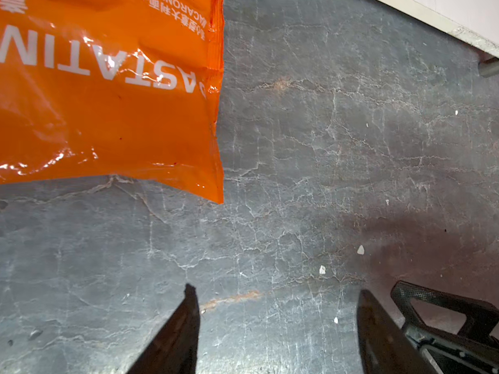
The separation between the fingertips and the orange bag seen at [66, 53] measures 14.5 cm.
